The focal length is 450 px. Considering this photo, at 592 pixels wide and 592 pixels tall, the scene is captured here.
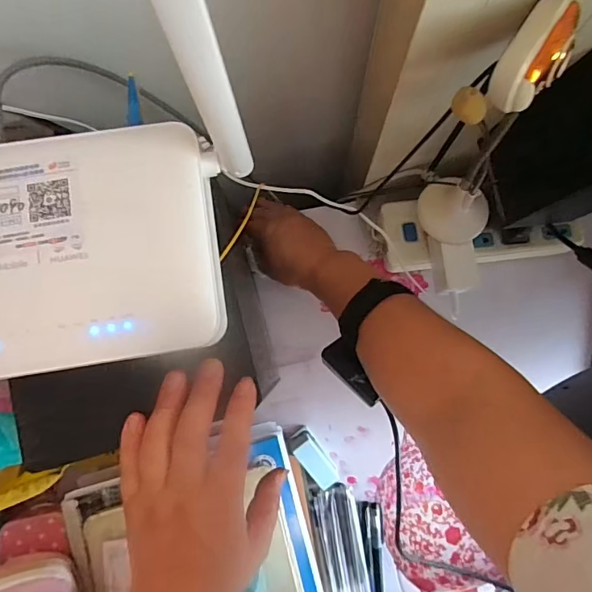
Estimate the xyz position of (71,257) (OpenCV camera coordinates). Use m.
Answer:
(-0.126, -0.022, 0.263)

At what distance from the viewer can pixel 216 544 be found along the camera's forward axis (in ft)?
0.877

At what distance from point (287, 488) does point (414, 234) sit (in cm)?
29.5

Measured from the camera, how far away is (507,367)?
301 millimetres

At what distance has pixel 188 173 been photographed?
0.890 feet

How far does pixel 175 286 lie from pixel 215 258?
34mm

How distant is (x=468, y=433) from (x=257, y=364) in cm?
28.0

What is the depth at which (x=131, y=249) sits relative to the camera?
0.264 metres

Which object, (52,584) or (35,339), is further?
(52,584)

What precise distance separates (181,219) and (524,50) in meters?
0.215

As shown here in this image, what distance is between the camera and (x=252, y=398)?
0.935 feet

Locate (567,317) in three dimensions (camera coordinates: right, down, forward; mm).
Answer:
(330, 26, 530)

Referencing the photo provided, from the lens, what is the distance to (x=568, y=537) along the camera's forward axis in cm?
19.4

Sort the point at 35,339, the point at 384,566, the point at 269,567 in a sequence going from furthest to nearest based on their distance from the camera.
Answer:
the point at 384,566, the point at 269,567, the point at 35,339

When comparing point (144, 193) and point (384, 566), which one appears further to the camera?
point (384, 566)

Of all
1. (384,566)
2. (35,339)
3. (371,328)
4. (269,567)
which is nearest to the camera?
(35,339)

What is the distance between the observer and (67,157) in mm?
271

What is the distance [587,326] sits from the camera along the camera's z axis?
1.682ft

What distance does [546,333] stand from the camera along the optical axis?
55.5cm

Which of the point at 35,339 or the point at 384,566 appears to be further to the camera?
the point at 384,566

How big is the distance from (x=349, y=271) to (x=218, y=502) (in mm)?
225

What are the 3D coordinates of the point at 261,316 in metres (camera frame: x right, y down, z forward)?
(-0.038, 0.023, 0.512)

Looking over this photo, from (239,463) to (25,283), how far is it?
15.7 centimetres
